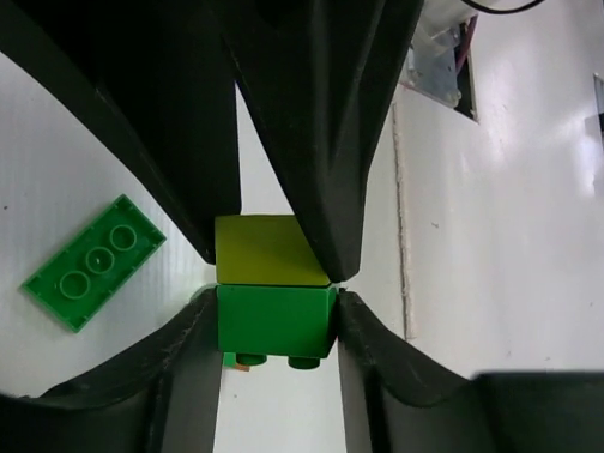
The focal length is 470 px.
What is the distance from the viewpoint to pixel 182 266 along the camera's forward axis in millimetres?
260

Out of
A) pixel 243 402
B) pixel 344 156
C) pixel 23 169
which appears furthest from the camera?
pixel 243 402

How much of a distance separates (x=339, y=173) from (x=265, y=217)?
2.8 cm

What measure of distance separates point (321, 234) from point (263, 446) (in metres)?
0.207

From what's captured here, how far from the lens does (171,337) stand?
0.103m

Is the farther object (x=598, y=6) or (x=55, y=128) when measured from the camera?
(x=598, y=6)

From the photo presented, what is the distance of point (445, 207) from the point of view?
42.6 centimetres

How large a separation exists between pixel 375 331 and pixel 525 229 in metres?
0.475

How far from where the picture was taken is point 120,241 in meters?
0.233

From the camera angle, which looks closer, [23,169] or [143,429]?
[143,429]

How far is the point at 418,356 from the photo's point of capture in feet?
0.301

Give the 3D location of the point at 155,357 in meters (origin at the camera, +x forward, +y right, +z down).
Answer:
(0.091, -0.029, 0.026)

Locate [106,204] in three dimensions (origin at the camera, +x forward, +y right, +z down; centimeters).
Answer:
(23.9, -10.0, -1.1)

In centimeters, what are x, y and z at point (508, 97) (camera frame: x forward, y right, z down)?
(55.3, 24.2, -15.1)

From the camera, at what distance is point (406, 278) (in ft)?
1.229

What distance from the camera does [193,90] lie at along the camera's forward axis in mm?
121

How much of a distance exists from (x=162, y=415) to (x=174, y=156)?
6.3cm

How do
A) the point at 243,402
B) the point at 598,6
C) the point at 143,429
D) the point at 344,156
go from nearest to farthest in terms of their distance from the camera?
1. the point at 143,429
2. the point at 344,156
3. the point at 243,402
4. the point at 598,6

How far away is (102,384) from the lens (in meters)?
0.076

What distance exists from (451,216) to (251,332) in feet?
1.118

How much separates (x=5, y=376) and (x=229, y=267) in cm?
13.9

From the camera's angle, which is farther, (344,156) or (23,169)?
(23,169)

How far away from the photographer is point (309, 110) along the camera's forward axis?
0.275 ft
